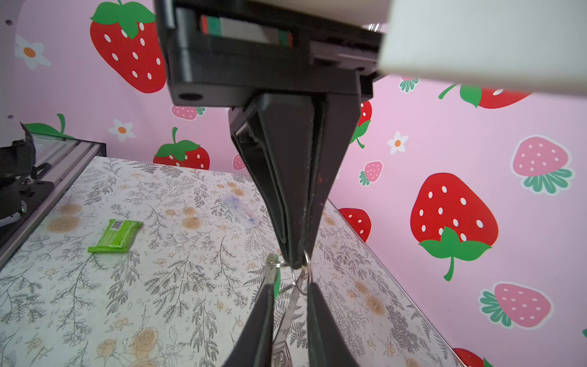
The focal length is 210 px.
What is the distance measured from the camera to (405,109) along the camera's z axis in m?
0.602

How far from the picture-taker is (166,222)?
0.441m

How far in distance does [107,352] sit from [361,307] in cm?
41.3

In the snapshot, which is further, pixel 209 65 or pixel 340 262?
pixel 340 262

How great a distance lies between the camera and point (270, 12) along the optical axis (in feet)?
0.221

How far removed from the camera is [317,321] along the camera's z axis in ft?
0.230

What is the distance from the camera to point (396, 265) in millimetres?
565

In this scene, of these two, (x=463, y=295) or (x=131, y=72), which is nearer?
(x=463, y=295)

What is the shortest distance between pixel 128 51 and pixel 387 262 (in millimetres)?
874

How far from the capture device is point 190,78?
59 millimetres

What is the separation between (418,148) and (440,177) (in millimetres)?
93

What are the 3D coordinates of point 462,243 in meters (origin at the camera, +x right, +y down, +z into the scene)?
(0.376, 0.133, 0.447)

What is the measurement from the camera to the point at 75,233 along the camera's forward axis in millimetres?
353

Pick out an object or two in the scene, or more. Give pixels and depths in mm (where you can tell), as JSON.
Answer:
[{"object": "green packet", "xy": [115, 235], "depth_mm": 360}, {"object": "green key", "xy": [278, 280]}, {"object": "strap", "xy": [287, 313]}]

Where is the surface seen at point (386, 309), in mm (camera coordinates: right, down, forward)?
(211, 265, 445)

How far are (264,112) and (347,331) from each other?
1.392 ft

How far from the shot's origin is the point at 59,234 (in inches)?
13.52

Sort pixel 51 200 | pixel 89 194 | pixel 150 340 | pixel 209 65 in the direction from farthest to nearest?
pixel 89 194 → pixel 51 200 → pixel 150 340 → pixel 209 65
